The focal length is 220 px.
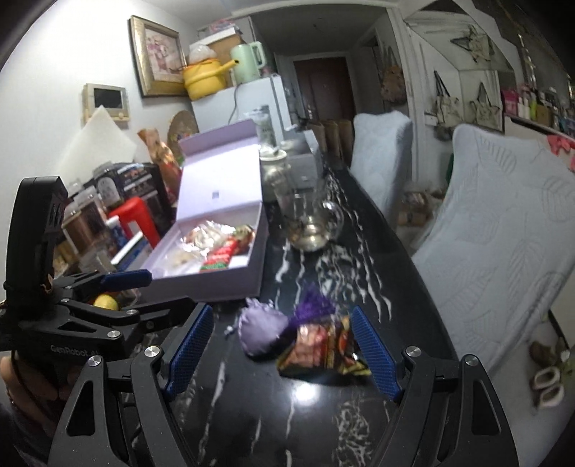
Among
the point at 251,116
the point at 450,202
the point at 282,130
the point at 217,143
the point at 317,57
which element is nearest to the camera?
the point at 450,202

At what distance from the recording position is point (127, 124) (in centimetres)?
61.1

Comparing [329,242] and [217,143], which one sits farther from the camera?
[217,143]

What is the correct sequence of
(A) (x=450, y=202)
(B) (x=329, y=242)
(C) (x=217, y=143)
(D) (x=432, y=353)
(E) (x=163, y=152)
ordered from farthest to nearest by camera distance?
(C) (x=217, y=143), (E) (x=163, y=152), (A) (x=450, y=202), (B) (x=329, y=242), (D) (x=432, y=353)

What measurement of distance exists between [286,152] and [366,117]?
0.500 m

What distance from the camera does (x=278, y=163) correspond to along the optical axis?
536 millimetres

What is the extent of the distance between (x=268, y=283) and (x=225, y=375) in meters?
0.158

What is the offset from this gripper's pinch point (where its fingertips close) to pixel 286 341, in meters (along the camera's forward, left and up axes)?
(0.087, -0.003, -0.064)

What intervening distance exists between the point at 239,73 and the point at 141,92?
519 mm

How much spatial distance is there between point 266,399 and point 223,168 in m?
0.504

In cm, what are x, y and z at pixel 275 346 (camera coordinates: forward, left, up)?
(24.1, 0.9, -11.9)

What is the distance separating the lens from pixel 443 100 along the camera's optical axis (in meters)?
1.214

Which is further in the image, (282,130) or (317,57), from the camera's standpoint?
(317,57)

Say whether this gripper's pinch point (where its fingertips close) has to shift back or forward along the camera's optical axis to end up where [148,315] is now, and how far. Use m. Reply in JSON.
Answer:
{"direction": "back", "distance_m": 0.021}

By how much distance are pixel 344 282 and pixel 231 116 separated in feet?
3.527

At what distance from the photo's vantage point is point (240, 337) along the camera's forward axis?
0.238 metres

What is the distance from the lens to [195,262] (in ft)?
1.350

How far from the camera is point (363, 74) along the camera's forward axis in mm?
2518

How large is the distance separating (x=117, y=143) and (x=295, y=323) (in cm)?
79.7

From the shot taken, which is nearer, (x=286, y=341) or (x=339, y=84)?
(x=286, y=341)

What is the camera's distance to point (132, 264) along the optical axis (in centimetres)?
37.4

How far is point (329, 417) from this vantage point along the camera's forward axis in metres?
0.159

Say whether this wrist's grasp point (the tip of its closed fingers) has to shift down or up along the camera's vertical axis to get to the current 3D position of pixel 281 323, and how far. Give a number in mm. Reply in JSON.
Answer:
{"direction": "down", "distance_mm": 49}

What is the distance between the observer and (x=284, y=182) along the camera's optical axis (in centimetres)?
57.2

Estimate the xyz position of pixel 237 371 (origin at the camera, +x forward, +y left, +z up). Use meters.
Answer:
(0.220, 0.052, -0.145)

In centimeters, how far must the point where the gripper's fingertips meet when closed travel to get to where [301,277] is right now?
20.9

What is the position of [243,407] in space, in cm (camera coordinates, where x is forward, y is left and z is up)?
(18.1, 4.1, -16.8)
